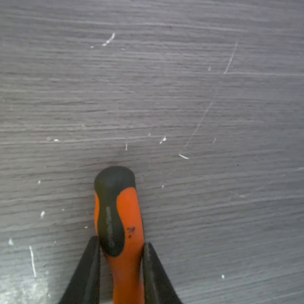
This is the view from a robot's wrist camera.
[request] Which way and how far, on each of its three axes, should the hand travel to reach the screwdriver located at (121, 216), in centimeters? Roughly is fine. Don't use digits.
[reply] left zero centimetres, up three centimetres and back zero centimetres
